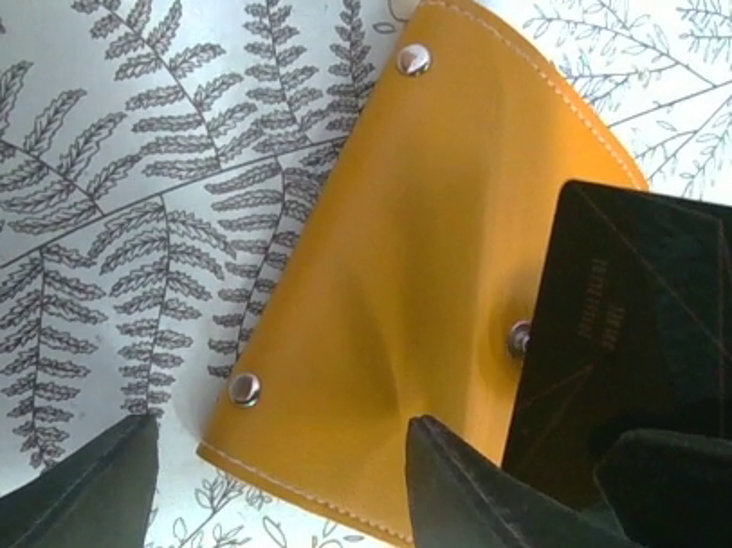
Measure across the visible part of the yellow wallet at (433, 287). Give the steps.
Real size: about 10.3 cm
Edges: (319, 512), (548, 63)
Apparent size = sqrt((548 - 319)^2 + (512 - 63)^2) = 504 px
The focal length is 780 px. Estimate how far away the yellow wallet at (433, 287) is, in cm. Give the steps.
Distance from the camera = focal length * real size / apparent size = 780 * 10.3 / 504 = 15.9 cm
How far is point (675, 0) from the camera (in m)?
0.197
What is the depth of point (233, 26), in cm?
14.6
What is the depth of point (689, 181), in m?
0.211
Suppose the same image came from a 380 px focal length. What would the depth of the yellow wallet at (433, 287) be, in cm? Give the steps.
Distance from the camera = focal length * real size / apparent size = 380 * 10.3 / 504 = 7.8 cm
